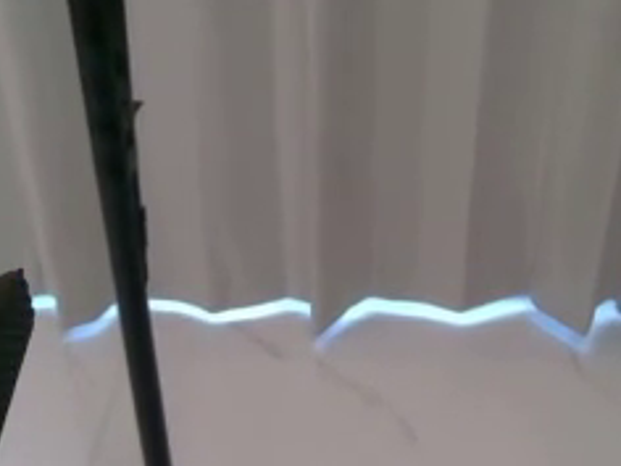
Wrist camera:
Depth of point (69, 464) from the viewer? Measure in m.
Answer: 1.14 meters
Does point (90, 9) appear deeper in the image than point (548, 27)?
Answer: No
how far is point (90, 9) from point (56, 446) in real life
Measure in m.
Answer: 0.81 meters
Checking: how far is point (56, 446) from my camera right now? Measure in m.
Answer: 1.18 meters
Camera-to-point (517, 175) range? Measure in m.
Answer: 1.34 meters
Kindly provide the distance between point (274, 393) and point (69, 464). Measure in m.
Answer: 0.32 meters
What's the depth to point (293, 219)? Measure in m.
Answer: 1.37 meters
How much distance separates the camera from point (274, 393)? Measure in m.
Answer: 1.28 meters
